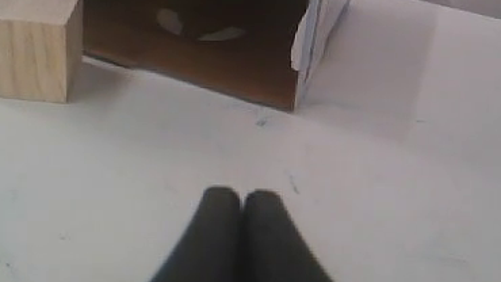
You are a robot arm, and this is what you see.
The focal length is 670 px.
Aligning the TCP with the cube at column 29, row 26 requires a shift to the left.
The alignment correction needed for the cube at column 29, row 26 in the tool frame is 13.4 centimetres left and 5.8 centimetres down.
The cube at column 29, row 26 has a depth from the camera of 43.5 centimetres.
